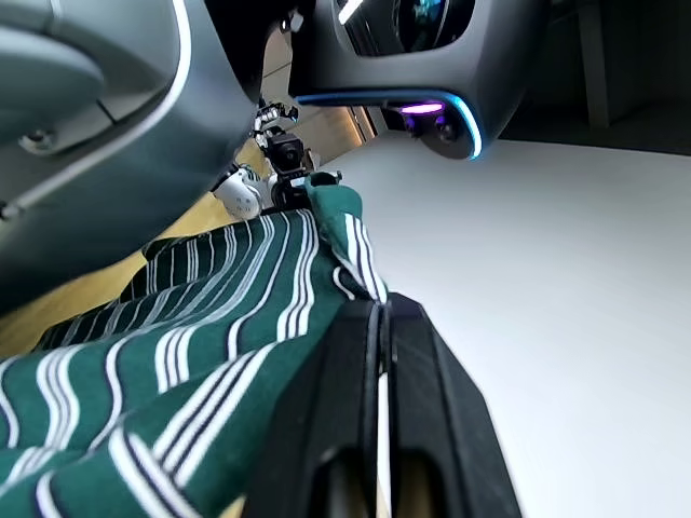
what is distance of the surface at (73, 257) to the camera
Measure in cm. 15.0 cm
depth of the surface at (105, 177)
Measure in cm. 12.7 cm
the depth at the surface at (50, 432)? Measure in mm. 119 mm
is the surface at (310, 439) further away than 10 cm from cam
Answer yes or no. No
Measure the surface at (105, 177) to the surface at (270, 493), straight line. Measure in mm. 135 mm
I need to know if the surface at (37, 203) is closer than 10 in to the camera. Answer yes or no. Yes
